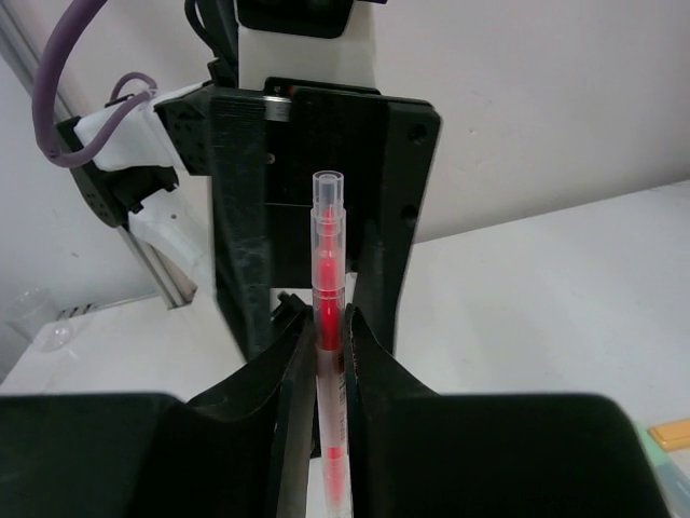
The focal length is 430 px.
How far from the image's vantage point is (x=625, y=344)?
507 millimetres

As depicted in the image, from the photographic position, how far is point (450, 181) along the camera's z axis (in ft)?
2.458

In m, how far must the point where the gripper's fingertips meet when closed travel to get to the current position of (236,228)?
0.051

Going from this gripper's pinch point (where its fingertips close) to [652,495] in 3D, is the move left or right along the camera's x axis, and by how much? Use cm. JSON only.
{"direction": "right", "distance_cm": 2.6}

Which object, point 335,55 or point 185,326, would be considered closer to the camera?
point 335,55

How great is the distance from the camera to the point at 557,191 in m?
0.772

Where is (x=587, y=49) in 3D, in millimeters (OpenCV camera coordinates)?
(366, -324, 642)

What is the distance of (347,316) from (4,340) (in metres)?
1.018

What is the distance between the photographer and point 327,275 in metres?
0.123

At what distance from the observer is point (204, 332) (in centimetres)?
71.5

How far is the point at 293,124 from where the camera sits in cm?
17.2

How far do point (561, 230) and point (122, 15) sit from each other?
0.729m

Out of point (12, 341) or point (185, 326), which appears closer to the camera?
point (185, 326)

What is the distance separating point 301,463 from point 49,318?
940mm

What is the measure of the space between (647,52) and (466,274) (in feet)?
1.445

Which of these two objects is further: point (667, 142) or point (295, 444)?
point (667, 142)

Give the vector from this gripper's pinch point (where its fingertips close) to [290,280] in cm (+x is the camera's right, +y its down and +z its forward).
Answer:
(-2.3, -1.0, 6.5)

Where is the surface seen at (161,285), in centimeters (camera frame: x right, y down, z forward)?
(-33.4, 4.2, 76.3)

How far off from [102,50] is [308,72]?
22.37 inches

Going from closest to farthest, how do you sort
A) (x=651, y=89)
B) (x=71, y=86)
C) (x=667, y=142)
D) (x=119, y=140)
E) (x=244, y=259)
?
(x=244, y=259) → (x=119, y=140) → (x=71, y=86) → (x=651, y=89) → (x=667, y=142)

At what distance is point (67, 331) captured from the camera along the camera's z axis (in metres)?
0.810

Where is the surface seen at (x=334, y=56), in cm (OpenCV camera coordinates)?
(-0.5, -8.4, 17.3)

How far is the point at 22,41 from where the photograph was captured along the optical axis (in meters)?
0.567

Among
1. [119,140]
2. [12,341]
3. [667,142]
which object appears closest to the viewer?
[119,140]

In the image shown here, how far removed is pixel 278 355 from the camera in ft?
0.326

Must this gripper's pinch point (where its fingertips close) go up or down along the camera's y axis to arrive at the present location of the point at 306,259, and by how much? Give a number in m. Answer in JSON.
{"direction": "up", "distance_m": 0.020}

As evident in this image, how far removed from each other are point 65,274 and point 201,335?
35.0cm
